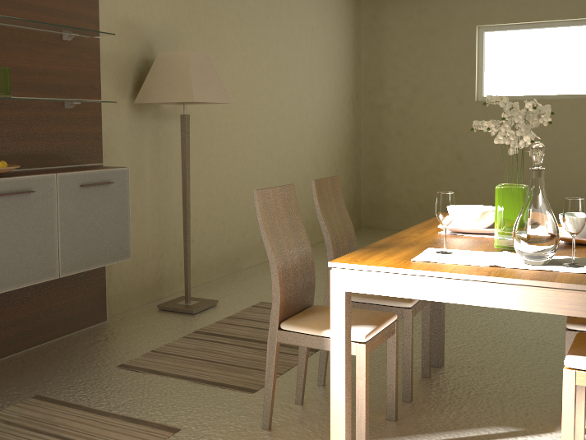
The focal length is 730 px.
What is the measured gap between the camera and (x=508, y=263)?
8.54ft

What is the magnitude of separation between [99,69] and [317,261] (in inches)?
121

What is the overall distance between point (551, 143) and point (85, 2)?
5446mm

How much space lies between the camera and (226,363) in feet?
13.1

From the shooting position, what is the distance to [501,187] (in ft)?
9.46

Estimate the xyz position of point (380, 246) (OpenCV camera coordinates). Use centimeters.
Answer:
(35, 11, 300)

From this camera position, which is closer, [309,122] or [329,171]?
[309,122]

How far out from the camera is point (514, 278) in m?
2.38

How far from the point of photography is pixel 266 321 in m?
4.81

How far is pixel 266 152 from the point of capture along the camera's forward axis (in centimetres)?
676

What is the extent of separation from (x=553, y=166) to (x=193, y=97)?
15.8 feet

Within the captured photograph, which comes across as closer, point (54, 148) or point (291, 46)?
point (54, 148)

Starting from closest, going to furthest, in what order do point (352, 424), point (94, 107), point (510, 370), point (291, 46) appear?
1. point (352, 424)
2. point (510, 370)
3. point (94, 107)
4. point (291, 46)

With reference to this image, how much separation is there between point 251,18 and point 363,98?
280cm

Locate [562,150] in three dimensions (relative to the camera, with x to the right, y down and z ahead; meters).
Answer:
(2.90, -0.75, 7.95)

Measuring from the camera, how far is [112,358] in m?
4.06

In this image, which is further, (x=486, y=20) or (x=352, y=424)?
(x=486, y=20)

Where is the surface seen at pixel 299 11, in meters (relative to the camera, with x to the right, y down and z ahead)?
(0.07, -2.09, 7.22)

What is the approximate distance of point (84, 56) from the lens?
446 cm

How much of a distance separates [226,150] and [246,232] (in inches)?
31.9

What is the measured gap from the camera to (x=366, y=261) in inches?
105

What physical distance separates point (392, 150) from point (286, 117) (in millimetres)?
2126

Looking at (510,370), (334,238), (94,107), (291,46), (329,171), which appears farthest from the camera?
(329,171)
